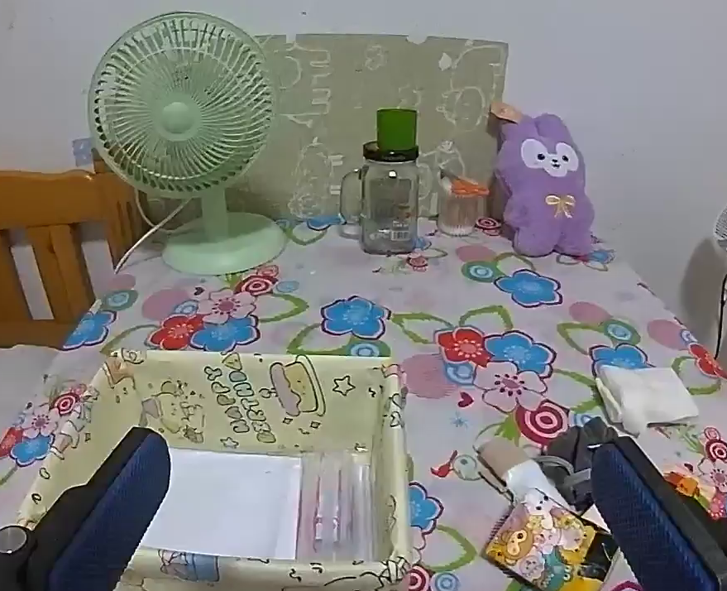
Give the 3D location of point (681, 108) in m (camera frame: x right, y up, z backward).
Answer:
(0.557, 0.327, -0.722)

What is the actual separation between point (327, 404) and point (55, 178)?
2.128ft

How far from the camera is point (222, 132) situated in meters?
0.513

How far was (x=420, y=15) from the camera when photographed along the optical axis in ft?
2.144

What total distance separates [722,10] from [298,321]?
88.0 cm

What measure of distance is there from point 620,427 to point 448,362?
0.566 feet

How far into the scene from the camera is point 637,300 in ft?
1.894

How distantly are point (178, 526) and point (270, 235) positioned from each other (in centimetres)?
45.9

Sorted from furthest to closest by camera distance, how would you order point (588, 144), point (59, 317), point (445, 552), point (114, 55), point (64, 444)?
point (59, 317), point (588, 144), point (114, 55), point (445, 552), point (64, 444)

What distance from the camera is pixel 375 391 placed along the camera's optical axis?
0.327m

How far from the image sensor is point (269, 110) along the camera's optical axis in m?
0.528

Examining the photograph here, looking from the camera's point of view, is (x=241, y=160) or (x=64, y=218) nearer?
(x=241, y=160)

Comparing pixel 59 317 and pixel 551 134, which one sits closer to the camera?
pixel 551 134

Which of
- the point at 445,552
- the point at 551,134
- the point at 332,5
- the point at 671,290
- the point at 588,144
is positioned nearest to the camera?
the point at 445,552

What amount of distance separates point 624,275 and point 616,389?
11.72 inches

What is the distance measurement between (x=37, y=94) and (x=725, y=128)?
1213 mm

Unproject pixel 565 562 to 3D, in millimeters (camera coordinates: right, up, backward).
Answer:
(119, -159, -256)

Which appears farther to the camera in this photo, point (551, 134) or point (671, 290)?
point (671, 290)

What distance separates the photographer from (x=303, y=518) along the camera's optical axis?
0.302 meters

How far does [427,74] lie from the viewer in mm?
699

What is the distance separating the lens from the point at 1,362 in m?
0.593

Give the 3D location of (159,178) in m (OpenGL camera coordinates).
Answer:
(-0.232, 0.131, -0.534)

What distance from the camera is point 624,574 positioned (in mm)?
267
